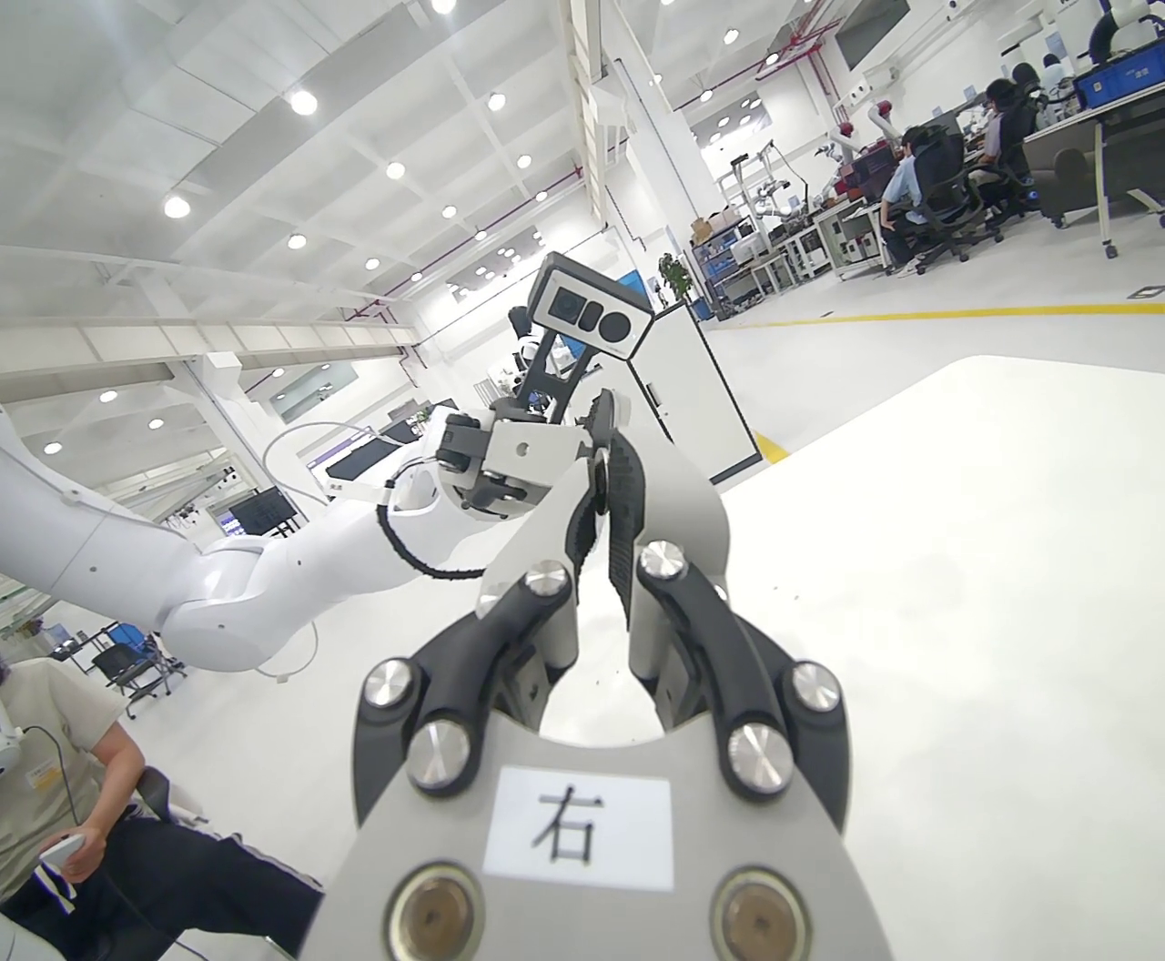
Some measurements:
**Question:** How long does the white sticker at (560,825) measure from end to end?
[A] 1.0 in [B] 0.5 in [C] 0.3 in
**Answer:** [A]

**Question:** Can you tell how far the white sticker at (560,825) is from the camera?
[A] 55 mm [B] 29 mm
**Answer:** [A]

